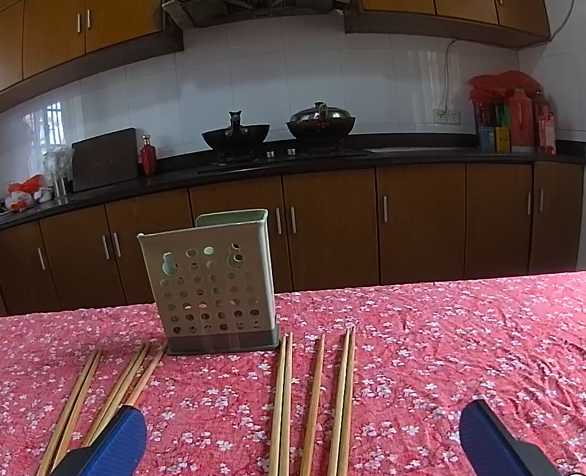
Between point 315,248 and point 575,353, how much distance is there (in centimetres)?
128.8

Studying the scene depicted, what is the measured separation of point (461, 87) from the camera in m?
1.98

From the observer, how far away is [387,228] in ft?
5.16

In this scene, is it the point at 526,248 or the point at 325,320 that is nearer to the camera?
the point at 325,320

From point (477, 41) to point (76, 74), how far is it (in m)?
2.34

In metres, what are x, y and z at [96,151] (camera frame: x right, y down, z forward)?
(-1.109, -0.528, 1.914)

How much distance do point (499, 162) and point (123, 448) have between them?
1782 mm

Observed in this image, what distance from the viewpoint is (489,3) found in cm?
152.4

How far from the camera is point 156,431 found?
276 millimetres

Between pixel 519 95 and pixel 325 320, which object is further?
pixel 519 95

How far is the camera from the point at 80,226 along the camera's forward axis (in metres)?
1.49

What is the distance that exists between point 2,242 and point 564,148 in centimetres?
295.8

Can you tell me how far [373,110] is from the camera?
200.4 cm

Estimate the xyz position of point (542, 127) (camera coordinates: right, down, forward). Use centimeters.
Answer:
(126.3, -62.8, 158.5)

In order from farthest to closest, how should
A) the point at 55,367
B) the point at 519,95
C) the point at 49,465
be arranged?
the point at 519,95, the point at 55,367, the point at 49,465

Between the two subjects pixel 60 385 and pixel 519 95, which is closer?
pixel 60 385

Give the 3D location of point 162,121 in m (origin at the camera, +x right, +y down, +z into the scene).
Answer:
(-0.726, -0.674, 1.967)

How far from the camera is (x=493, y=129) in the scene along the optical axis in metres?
1.84

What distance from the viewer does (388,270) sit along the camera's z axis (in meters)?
1.62

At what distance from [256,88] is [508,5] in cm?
149.1

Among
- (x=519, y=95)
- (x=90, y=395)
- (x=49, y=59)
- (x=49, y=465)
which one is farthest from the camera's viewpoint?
(x=519, y=95)

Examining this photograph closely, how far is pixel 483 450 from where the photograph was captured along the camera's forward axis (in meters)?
0.08

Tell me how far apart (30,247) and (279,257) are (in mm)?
1208
